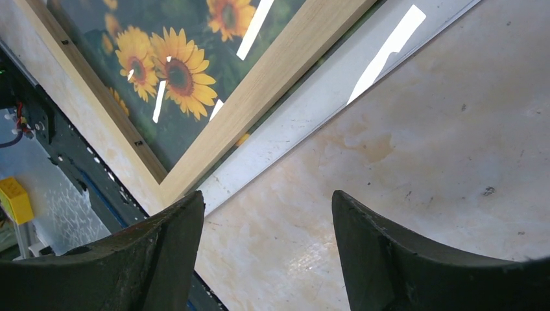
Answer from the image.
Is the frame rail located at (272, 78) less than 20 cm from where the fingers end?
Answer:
yes
